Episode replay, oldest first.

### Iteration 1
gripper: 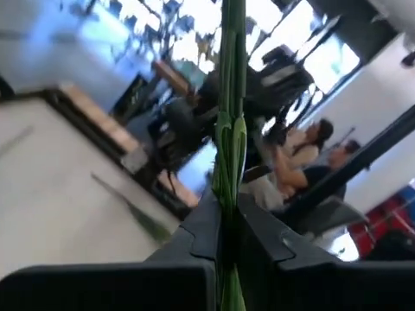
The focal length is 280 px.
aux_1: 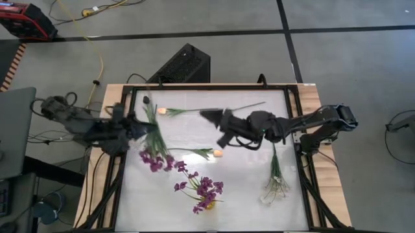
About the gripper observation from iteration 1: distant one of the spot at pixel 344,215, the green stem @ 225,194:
the spot at pixel 344,215

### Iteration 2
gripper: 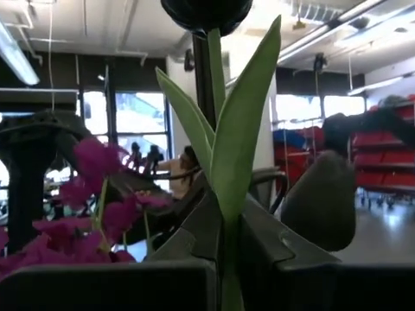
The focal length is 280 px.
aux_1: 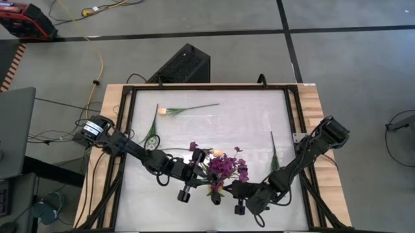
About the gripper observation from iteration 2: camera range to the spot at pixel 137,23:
3.72 meters
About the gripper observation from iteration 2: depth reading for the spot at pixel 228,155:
0.09 meters

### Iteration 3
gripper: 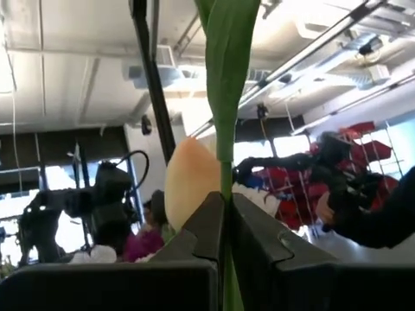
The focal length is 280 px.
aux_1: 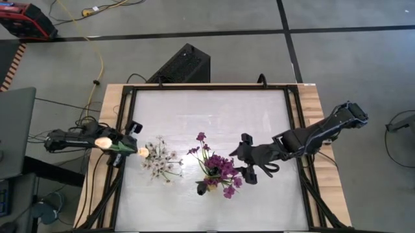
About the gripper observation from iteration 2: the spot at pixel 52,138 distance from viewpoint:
0.40 meters
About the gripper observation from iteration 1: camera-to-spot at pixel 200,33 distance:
4.18 meters
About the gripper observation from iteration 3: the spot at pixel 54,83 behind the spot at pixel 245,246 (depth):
3.45 meters
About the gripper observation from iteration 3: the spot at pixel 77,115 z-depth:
4.39 meters
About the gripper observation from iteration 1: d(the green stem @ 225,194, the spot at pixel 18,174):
0.59 meters
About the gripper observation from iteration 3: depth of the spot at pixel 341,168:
0.79 meters
